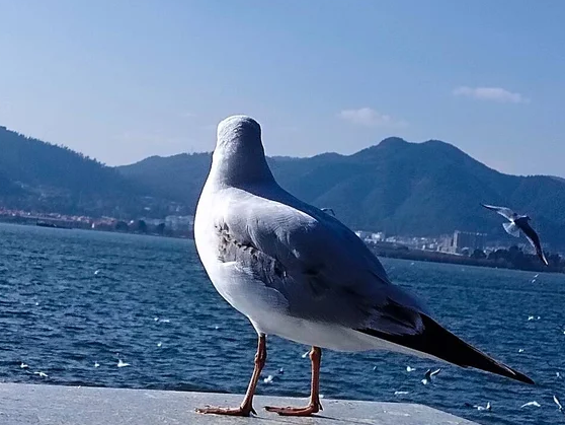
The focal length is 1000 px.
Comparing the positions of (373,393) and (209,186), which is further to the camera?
(373,393)

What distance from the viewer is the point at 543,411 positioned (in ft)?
78.4

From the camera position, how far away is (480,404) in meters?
23.5

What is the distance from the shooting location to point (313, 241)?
445 cm

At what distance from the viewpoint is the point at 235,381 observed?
895 inches

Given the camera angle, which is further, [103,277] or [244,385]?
[103,277]

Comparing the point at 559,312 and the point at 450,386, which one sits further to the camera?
the point at 559,312

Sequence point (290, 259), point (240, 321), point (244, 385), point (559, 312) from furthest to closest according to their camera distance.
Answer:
point (559, 312)
point (240, 321)
point (244, 385)
point (290, 259)

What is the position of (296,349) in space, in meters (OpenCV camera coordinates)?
(0.42, 4.17, 30.48)

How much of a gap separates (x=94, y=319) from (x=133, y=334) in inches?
176

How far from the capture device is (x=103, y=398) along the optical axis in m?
5.36

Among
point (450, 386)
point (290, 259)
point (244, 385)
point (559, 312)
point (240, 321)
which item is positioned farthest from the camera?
point (559, 312)

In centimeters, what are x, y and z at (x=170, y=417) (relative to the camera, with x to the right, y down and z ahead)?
(-55, 100, 490)

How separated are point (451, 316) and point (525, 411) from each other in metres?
29.4

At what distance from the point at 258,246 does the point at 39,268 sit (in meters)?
62.8

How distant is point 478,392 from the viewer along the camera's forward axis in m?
25.4

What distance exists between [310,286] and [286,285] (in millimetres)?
117

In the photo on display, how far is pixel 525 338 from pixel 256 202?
139 ft

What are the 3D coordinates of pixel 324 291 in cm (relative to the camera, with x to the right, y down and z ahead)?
(18, 35, 438)

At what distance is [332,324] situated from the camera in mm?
4406

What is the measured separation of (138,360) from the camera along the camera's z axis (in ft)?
84.9

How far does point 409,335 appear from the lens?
4246 mm

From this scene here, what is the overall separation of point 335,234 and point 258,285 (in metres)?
0.42
